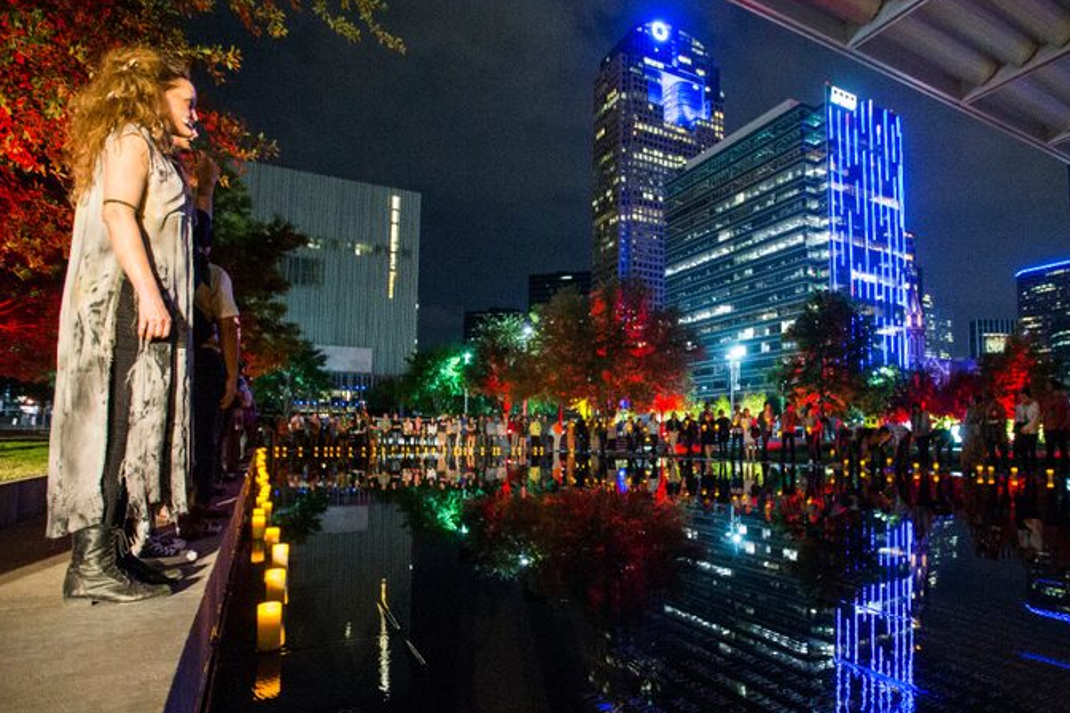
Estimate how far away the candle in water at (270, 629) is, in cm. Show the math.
Endpoints: (269, 600), (271, 651)
Physical size: about 26.2 cm
Size in the image = sqrt((271 - 269)^2 + (651 - 600)^2) = 51 px
Focal length: about 640 px
Depth = focal length * physical size / size in the image = 640 * 26.2 / 51 = 328.8 cm
